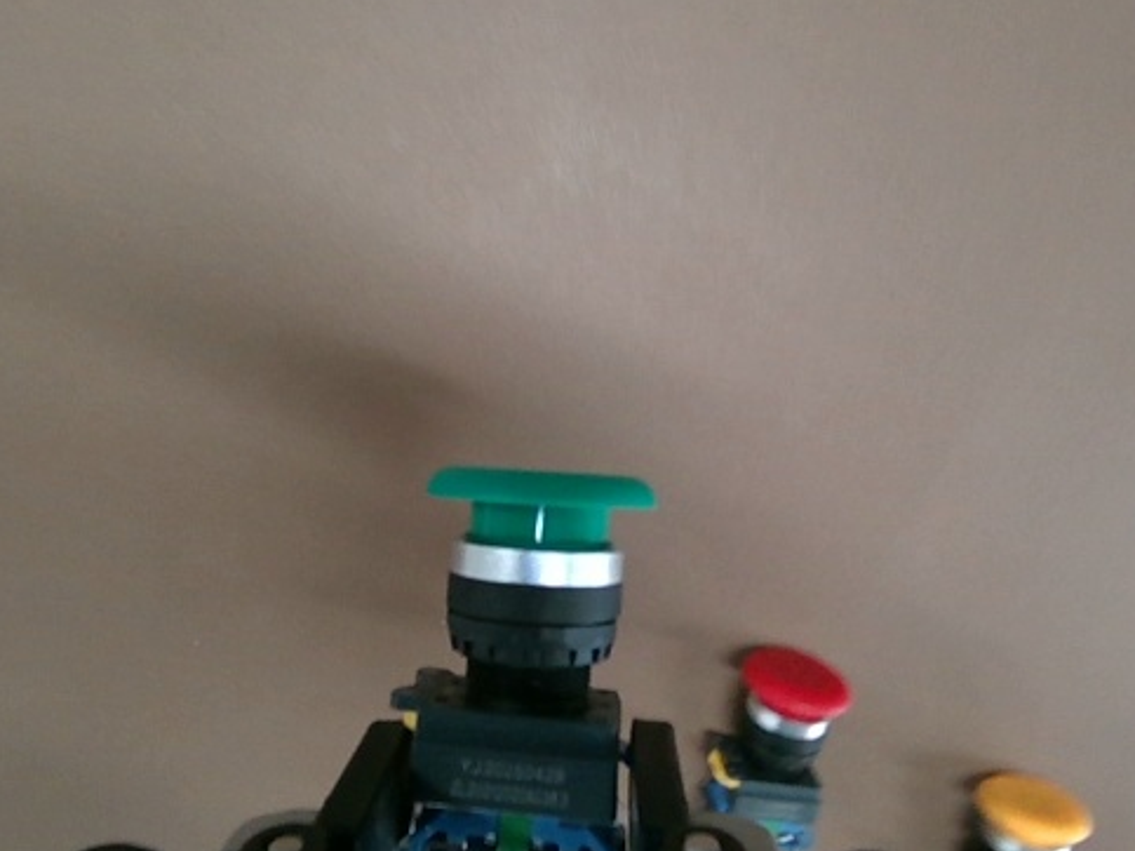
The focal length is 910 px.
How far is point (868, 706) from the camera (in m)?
0.349
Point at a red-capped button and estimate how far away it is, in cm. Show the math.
Location: (800, 687)
Opposite edges: (745, 660), (844, 709)
Apparent size = √((844 − 745)² + (709 − 660)²) = 110 px
Physical size ≈ 3.7 cm
Depth = focal length × physical size / apparent size = 910 × 3.7 / 110 = 30.6 cm
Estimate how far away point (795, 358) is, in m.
0.316
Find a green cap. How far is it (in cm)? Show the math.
Location: (522, 506)
Opposite edges: (538, 546), (543, 471)
Apparent size = √((543 − 538)² + (546 − 471)²) = 75 px
Physical size ≈ 1.2 cm
Depth = focal length × physical size / apparent size = 910 × 1.2 / 75 = 14.6 cm
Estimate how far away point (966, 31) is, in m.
0.297
